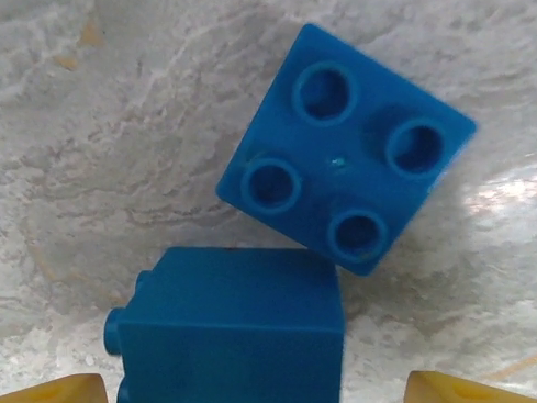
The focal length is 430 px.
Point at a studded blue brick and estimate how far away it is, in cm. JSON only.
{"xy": [347, 146], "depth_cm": 6.9}
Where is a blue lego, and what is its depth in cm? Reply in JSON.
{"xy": [227, 335], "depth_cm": 7.2}
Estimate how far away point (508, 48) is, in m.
0.078
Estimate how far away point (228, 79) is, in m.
0.086
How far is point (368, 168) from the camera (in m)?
0.070
